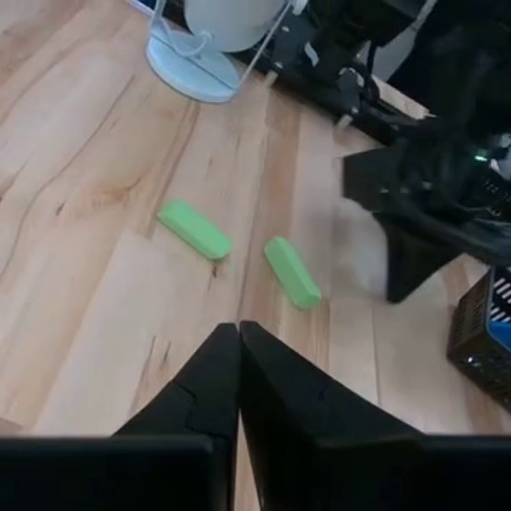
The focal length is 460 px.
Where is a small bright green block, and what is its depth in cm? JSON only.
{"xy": [301, 290], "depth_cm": 35.3}
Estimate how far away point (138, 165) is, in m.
0.371
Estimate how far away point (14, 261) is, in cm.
27.7
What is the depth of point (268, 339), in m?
0.094
